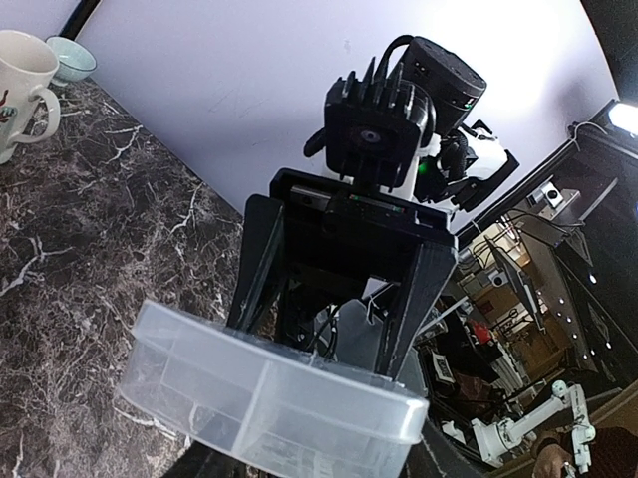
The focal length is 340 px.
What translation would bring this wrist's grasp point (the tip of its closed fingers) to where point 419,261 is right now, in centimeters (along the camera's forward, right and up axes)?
(6.1, 4.8, 4.4)

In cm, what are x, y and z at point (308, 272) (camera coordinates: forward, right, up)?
(20.7, -0.1, -1.9)

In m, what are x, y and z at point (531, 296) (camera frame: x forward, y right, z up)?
(0.675, 0.515, -0.130)

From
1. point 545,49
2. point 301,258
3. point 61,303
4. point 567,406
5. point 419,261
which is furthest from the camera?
point 567,406

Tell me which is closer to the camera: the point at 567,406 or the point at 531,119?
the point at 531,119

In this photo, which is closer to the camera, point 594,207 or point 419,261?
point 419,261

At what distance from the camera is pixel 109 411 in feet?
0.826

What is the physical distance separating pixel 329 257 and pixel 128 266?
0.997 feet

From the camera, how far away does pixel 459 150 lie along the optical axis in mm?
265

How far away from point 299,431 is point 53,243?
38.3 centimetres

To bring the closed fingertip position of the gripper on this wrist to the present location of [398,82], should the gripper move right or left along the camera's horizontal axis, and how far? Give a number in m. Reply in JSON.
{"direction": "right", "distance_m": 0.028}

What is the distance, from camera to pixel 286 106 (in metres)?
0.664

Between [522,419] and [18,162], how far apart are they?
127.9 centimetres

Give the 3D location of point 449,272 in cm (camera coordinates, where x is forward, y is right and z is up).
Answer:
(15.2, 6.6, -1.5)

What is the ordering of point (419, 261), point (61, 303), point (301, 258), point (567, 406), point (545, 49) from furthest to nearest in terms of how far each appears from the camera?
point (567, 406) → point (545, 49) → point (61, 303) → point (301, 258) → point (419, 261)

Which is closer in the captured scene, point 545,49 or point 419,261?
point 419,261

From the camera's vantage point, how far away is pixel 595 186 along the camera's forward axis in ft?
1.925

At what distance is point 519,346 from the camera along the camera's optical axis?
154.11 inches

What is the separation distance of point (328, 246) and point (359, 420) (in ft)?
0.456

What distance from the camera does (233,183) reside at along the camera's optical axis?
74.9 centimetres

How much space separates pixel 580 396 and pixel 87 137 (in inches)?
49.79

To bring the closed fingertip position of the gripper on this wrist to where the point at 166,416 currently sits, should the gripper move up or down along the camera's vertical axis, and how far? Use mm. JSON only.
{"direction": "up", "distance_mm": 19}

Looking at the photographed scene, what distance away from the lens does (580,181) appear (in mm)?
648

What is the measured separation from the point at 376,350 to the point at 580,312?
5476 millimetres

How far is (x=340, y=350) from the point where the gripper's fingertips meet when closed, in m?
0.585

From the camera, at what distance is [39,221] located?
0.306 metres

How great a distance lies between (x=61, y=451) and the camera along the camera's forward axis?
0.625 ft
